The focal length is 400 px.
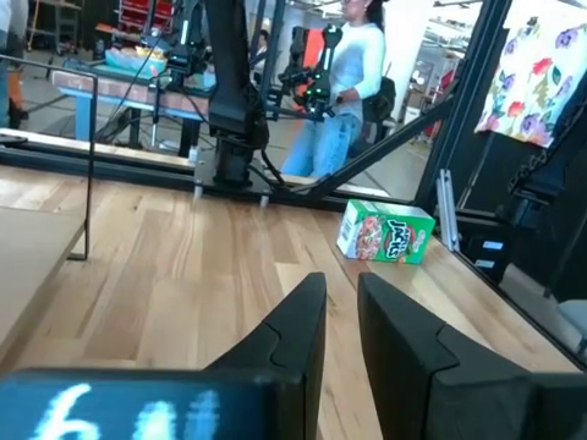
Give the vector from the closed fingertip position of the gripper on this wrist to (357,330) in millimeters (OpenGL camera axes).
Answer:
(50, -92, -289)

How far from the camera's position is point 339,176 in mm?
692

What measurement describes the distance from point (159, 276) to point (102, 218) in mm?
147

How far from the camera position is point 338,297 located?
44.7 cm

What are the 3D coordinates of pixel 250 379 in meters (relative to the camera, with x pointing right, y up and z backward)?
(-0.004, -0.014, -0.035)

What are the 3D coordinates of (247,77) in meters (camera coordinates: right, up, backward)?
(-0.064, 0.202, -0.566)

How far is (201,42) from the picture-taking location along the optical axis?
1663 mm

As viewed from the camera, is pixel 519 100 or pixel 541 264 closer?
pixel 541 264

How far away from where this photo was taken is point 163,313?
361 millimetres

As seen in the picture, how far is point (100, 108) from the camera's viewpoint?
1.654 meters

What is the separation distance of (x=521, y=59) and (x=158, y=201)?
3.483 metres

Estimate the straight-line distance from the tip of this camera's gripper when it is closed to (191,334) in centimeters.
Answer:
26.8

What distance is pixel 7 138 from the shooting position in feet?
2.055

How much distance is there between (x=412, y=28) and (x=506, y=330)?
3.966 m

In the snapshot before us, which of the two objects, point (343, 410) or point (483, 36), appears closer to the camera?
point (343, 410)

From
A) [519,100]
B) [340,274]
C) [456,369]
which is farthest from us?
[519,100]

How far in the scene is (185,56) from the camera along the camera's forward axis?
166.1cm

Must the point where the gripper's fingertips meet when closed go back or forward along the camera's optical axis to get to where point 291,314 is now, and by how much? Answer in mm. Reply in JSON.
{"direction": "back", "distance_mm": 32}

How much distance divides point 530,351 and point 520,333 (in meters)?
0.034

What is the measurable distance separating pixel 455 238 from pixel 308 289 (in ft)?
2.103

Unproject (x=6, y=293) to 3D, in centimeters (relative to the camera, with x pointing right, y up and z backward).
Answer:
(-19.6, -5.1, -27.7)

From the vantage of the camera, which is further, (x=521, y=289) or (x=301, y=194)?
(x=521, y=289)

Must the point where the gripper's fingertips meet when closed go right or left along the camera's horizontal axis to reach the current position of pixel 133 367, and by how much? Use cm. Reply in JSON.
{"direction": "left", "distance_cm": 13.4}

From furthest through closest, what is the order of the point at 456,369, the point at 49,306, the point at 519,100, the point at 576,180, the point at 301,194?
the point at 519,100 → the point at 576,180 → the point at 301,194 → the point at 49,306 → the point at 456,369

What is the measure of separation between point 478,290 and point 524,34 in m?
3.439

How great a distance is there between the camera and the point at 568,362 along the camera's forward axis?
1.379 ft

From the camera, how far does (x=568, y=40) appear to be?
2.700 metres
